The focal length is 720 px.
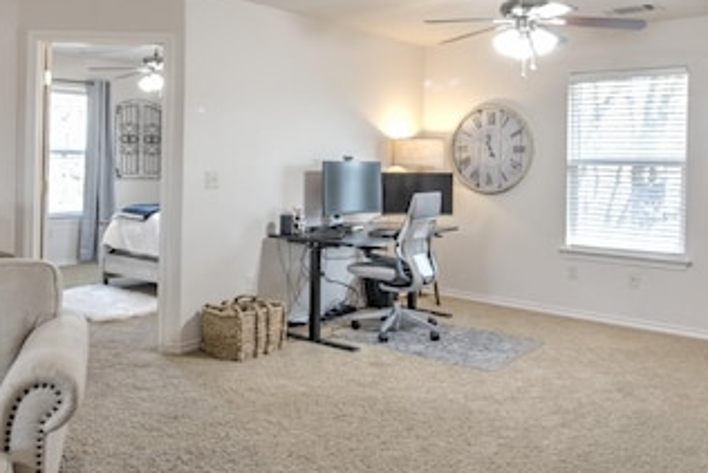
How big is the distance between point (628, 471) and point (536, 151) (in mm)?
3502

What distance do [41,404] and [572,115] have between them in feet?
16.6

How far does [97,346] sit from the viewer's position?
188 inches

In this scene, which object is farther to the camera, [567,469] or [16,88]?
[16,88]

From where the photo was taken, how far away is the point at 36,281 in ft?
8.85

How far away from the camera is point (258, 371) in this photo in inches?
174

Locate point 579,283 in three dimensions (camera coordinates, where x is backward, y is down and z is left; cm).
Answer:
(-621, 36, -181)

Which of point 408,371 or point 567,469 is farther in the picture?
point 408,371

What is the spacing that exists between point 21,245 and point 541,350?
11.4ft

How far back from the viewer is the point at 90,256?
8355 millimetres

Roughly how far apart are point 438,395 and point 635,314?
2.58m

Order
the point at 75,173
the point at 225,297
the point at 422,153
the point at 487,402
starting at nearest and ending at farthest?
the point at 487,402 → the point at 225,297 → the point at 422,153 → the point at 75,173

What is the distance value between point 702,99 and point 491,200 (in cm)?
181

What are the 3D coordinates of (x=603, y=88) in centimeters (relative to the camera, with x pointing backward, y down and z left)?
(-599, -120, -198)

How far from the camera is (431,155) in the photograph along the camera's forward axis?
251 inches

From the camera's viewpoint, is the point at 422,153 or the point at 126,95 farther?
the point at 126,95

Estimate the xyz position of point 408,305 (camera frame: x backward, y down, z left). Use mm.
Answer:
(-6339, 578, -445)

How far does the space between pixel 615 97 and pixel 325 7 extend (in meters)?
2.45

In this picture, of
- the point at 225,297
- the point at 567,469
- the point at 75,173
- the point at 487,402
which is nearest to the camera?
the point at 567,469

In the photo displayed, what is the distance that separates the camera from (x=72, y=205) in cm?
818

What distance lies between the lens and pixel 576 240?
6.21 metres

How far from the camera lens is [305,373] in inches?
173

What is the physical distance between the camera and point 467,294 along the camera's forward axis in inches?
265
